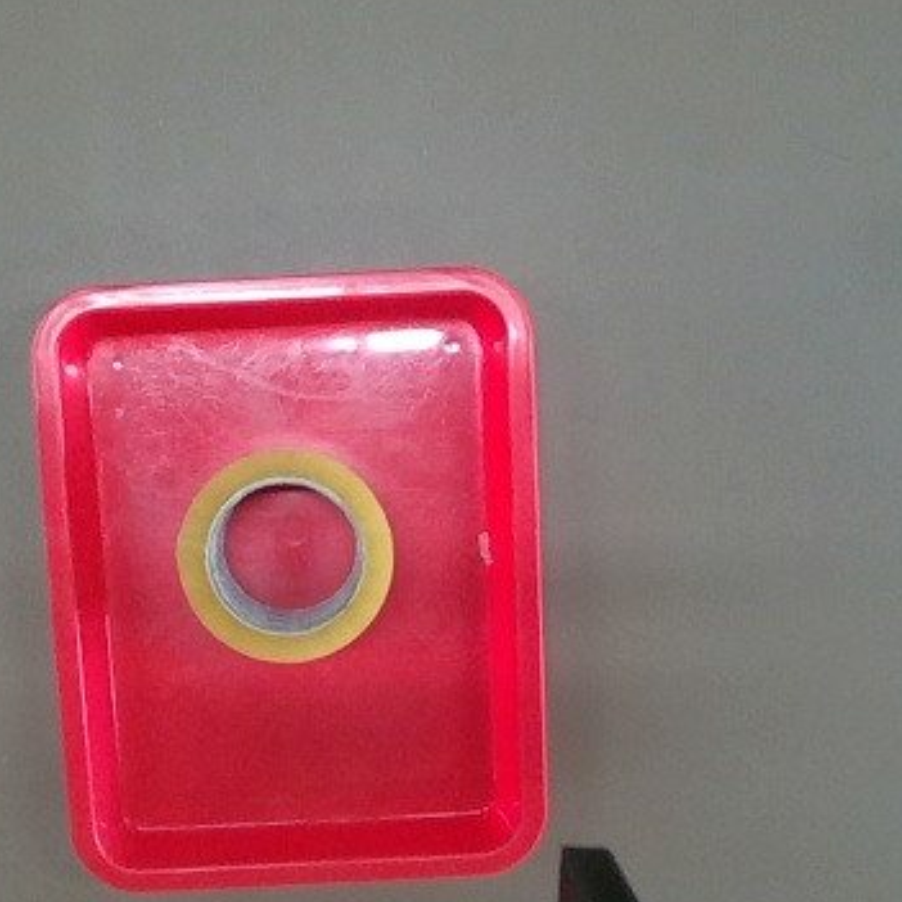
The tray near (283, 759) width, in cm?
26.7 cm
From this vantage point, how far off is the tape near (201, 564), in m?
0.521 m
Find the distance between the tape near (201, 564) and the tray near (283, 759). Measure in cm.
13.4 cm
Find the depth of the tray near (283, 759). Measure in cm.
57.5 cm
